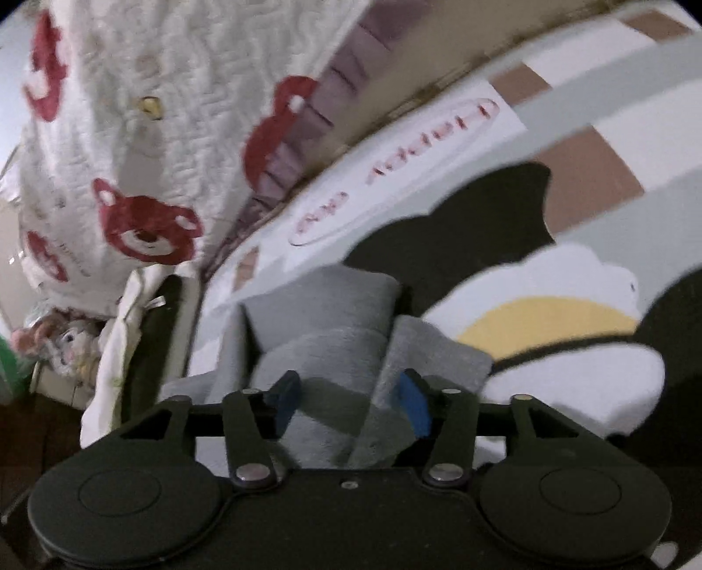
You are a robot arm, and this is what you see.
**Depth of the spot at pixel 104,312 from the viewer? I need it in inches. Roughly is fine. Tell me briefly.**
30in, roughly.

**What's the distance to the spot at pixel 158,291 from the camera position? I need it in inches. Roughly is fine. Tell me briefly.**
Roughly 20in.

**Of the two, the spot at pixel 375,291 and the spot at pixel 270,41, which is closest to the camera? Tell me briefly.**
The spot at pixel 375,291 is nearer.

